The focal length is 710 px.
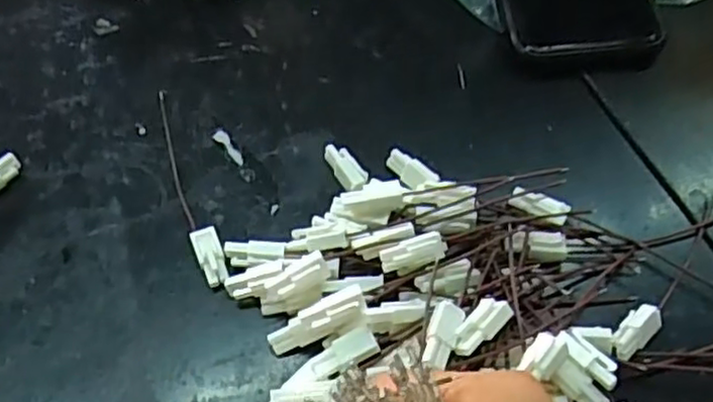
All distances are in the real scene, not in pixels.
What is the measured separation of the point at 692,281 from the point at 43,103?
301 mm

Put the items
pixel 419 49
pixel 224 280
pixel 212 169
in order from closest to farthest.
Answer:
pixel 224 280, pixel 212 169, pixel 419 49

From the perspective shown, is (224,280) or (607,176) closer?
(224,280)

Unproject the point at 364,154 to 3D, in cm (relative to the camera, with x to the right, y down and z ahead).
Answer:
(0.3, -2.1, 31.8)

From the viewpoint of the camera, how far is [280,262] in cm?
27.9

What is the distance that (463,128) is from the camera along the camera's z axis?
1.089ft

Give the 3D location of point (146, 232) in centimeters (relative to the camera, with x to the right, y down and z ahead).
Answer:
(-8.9, 1.4, 30.0)

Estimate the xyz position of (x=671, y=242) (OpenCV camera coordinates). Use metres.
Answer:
(0.135, 0.018, 0.304)

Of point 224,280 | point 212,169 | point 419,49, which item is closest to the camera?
point 224,280

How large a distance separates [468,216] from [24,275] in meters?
0.183

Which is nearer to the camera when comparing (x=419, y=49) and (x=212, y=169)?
(x=212, y=169)

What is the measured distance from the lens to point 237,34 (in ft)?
1.181

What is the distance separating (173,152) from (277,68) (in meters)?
0.068

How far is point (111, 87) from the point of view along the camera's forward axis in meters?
0.341

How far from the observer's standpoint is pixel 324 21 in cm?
36.5

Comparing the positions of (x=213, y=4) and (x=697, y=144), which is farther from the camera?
(x=213, y=4)

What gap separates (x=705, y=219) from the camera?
0.308 meters

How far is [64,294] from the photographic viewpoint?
28.6cm

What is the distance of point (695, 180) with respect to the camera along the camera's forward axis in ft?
1.035

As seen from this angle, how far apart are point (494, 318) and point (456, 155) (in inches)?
3.67

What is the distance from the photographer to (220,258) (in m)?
0.286

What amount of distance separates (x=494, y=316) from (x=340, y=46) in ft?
0.541

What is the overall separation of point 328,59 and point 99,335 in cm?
16.8
